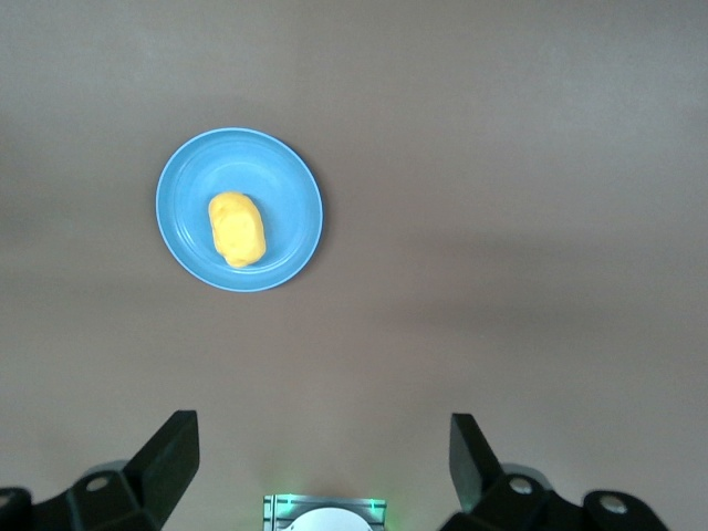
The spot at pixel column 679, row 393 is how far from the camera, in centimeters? 62.9 centimeters.
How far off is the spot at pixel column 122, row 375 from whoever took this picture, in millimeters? 597 millimeters.
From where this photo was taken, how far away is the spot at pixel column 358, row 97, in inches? 19.6 inches.
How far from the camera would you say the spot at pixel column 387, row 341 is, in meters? 0.590 meters.
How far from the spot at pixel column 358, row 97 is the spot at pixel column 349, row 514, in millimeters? 615 millimeters.
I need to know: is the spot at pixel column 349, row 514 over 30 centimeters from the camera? Yes.
